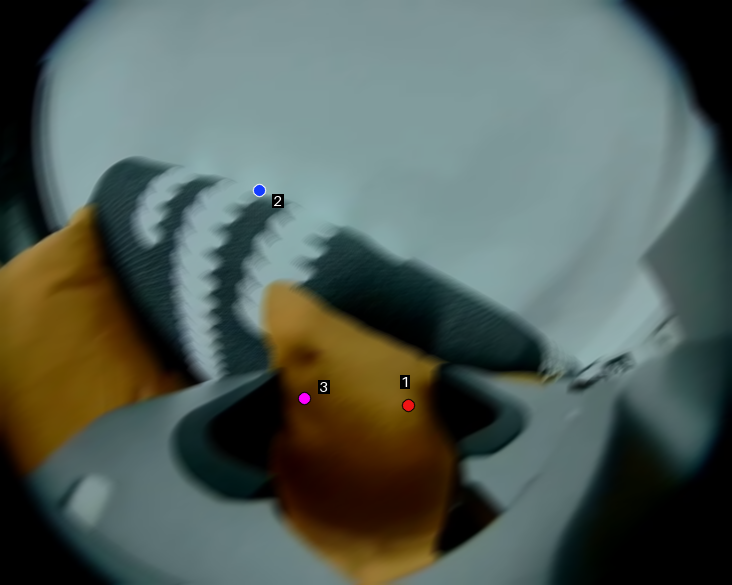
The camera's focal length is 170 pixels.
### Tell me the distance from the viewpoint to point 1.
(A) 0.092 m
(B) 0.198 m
A

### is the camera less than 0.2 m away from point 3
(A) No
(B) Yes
B

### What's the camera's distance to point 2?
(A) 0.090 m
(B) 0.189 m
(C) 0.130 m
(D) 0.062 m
C

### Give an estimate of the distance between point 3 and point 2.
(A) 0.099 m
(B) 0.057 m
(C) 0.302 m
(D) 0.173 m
D

